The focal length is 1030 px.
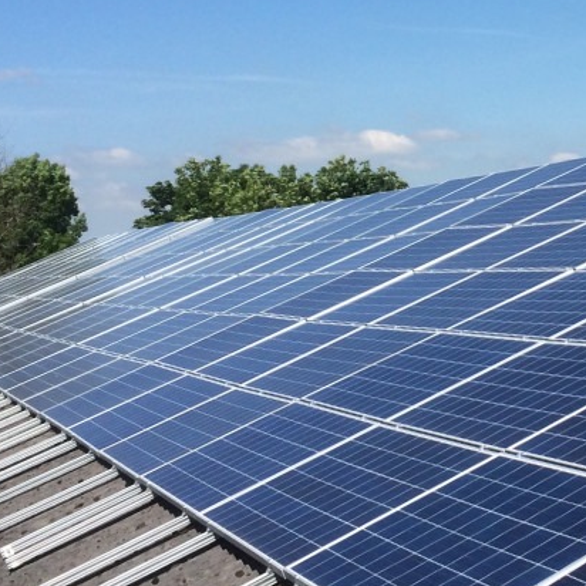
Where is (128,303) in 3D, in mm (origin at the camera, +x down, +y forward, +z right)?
(298, 28761, -4572)

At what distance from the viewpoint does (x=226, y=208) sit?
79687 millimetres

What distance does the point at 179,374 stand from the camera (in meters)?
18.3

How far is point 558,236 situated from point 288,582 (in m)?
10.8

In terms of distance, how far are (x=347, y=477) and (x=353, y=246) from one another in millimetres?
14828

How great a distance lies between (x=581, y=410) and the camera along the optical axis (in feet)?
35.4

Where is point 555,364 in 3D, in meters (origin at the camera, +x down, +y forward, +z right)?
(0.86, 12.38, 3.15)

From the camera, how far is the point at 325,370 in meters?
15.5

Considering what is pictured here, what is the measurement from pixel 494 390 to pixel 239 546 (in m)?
3.56

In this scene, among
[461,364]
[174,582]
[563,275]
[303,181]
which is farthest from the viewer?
[303,181]

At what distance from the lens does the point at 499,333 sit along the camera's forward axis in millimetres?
14379

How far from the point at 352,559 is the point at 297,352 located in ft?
25.0

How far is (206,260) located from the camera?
108ft

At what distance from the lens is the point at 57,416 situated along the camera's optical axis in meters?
19.0

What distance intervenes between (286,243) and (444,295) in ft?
43.8

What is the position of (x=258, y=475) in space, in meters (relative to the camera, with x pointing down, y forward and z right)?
(2.18, 12.29, -0.41)

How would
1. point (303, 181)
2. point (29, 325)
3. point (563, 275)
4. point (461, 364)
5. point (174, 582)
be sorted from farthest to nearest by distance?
point (303, 181)
point (29, 325)
point (563, 275)
point (461, 364)
point (174, 582)

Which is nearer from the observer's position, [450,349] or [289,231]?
[450,349]

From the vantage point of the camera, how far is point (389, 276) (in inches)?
812

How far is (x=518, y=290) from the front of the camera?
53.2 ft

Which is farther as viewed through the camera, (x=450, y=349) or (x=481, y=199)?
(x=481, y=199)

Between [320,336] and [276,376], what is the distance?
185 cm

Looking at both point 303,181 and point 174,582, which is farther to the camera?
point 303,181
